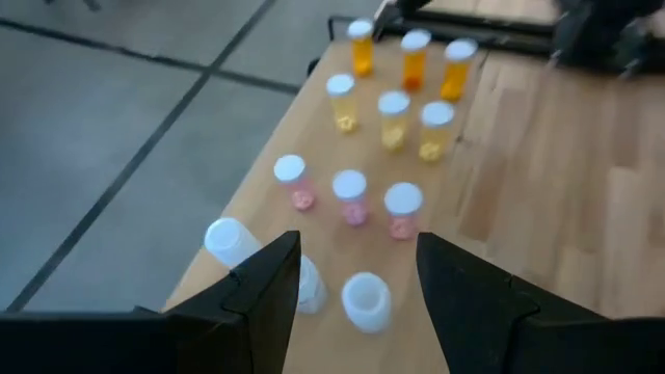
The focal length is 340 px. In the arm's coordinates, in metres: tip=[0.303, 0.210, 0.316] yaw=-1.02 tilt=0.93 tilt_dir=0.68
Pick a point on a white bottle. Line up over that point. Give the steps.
White bottle: pixel (232, 243)
Going straight down, the gripper lands at: (386, 338)
Error right in the picture: about -0.111 m
Error up in the picture: about 0.061 m
Picture right, in the arm's axes = (cos(yaw), sin(yaw)) = (cos(-1.02), sin(-1.02)) = (0.523, -0.852)
Picture up, in the arm's axes = (-sin(yaw), cos(yaw)) = (0.852, 0.523)
Move = error right * picture right + error up * picture up = -0.111 * (0.523, -0.852) + 0.061 * (0.852, 0.523) = (-0.006, 0.126) m
New position = tip + move = (0.303, 0.210) + (-0.006, 0.126) = (0.297, 0.336) m
Distance to move = sqrt((-0.006)^2 + 0.126^2) = 0.126 m
Already lined up (within 0.02 m)? 0.126 >= 0.02, so no
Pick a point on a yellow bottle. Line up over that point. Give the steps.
Yellow bottle: pixel (460, 50)
Going straight down, the gripper lands at: (386, 338)
Error right in the picture: about 0.095 m
Error up in the picture: about 0.253 m
Picture right, in the arm's axes = (cos(yaw), sin(yaw)) = (cos(-1.02), sin(-1.02)) = (0.523, -0.852)
Picture up, in the arm's axes = (-sin(yaw), cos(yaw)) = (0.852, 0.523)
Move = error right * picture right + error up * picture up = 0.095 * (0.523, -0.852) + 0.253 * (0.852, 0.523) = (0.265, 0.051) m
New position = tip + move = (0.303, 0.210) + (0.265, 0.051) = (0.568, 0.261) m
Distance to move = sqrt(0.265^2 + 0.051^2) = 0.270 m
Already lined up (within 0.02 m)? 0.270 >= 0.02, so no
